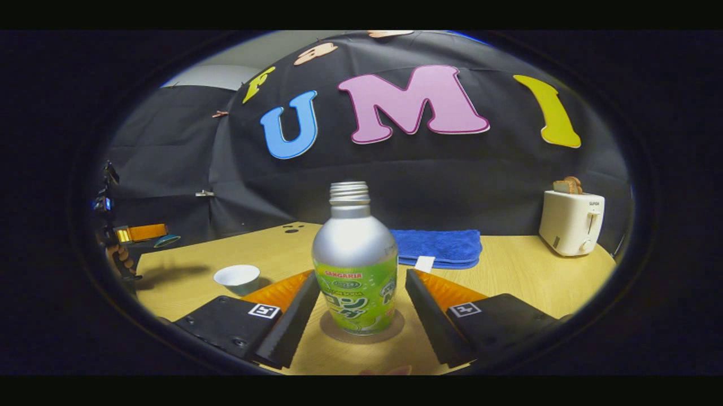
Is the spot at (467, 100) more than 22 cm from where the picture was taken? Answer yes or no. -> yes
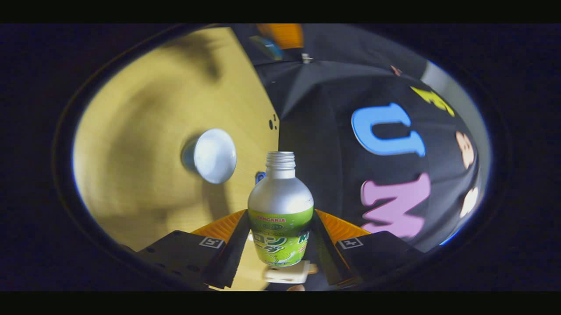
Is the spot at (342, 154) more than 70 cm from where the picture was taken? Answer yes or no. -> no
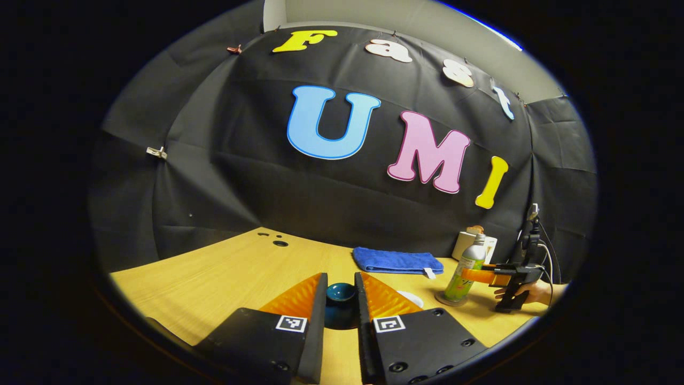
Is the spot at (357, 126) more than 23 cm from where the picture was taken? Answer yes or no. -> yes
